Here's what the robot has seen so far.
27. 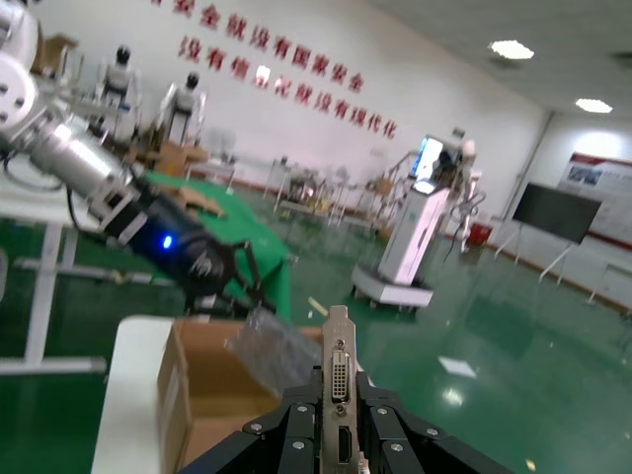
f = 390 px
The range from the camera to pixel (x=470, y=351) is 11 ft.
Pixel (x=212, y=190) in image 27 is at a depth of 8 ft.
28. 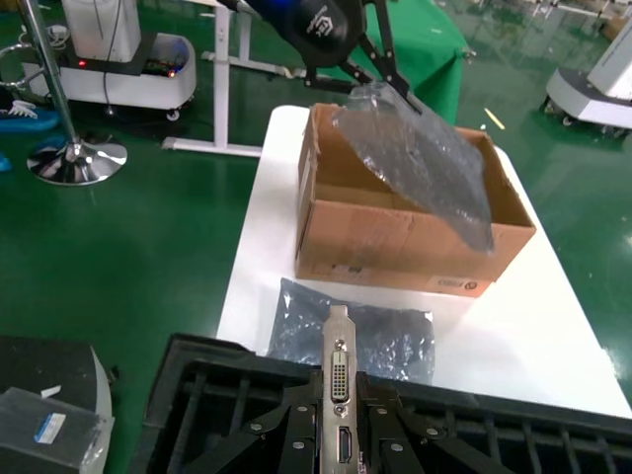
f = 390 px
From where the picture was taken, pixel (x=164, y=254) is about 5 ft away.
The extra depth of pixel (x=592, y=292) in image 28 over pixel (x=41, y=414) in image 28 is 3 ft.
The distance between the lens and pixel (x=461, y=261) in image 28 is 2 ft.
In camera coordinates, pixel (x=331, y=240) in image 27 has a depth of 18 ft.
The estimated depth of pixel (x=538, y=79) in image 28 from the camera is 11 ft.
